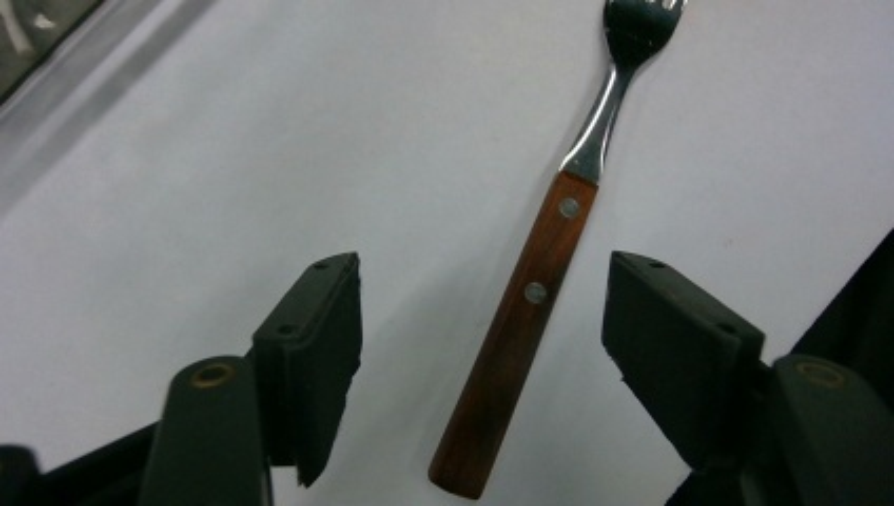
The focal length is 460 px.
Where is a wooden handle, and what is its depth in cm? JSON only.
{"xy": [464, 458], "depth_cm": 13.2}
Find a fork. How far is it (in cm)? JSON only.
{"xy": [637, 20], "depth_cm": 14.6}
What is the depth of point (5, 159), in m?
0.144
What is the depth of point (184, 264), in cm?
14.1
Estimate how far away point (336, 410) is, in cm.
8.0
